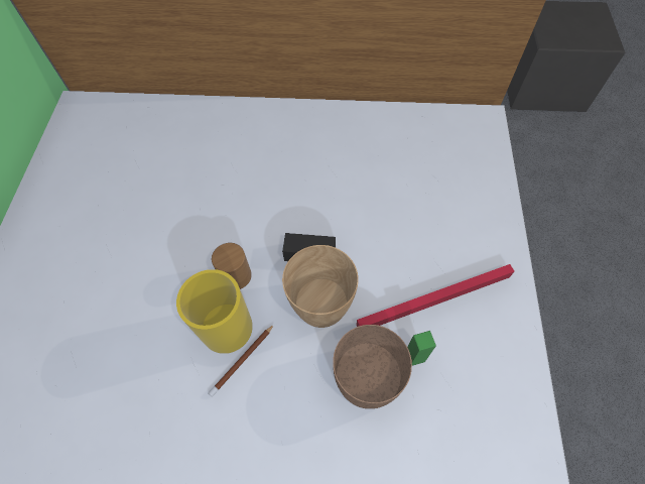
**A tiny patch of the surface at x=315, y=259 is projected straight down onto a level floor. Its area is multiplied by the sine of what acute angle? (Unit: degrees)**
7°

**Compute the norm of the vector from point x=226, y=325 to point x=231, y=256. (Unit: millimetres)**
110 millimetres

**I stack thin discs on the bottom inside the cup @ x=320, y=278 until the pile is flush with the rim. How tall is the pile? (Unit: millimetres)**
76 millimetres

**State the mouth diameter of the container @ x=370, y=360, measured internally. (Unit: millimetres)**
86 millimetres

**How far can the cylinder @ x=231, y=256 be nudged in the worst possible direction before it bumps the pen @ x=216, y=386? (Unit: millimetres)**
69 millimetres

